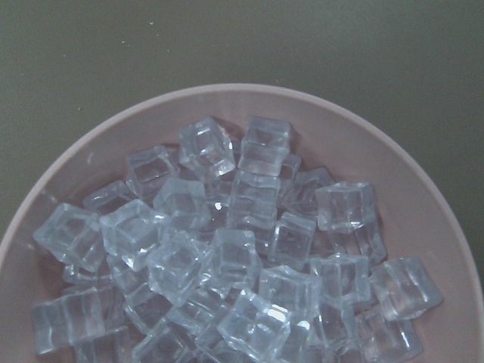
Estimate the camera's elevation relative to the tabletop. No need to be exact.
10 in
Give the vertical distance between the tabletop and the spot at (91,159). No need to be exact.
3 in
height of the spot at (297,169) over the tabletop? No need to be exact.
2 in
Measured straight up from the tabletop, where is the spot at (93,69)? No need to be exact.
0 in
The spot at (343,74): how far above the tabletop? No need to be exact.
0 in
